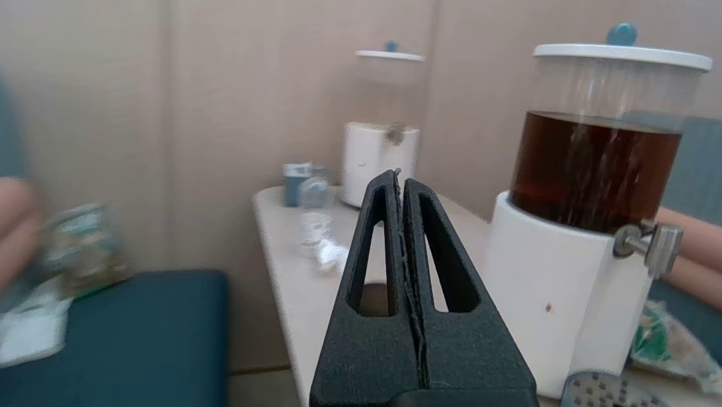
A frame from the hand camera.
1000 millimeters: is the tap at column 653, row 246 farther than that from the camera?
Nope

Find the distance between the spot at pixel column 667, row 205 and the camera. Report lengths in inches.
58.5 inches

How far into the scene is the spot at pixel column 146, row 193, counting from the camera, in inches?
53.0 inches

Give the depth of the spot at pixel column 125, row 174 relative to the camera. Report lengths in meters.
1.305 meters

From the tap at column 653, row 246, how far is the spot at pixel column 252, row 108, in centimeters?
117.2 centimeters

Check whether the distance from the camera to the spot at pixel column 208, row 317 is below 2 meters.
Yep

